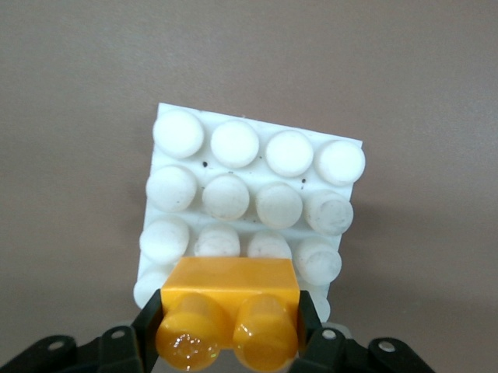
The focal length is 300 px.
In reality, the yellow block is 5.8 cm wide.
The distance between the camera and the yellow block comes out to 13.4 cm.
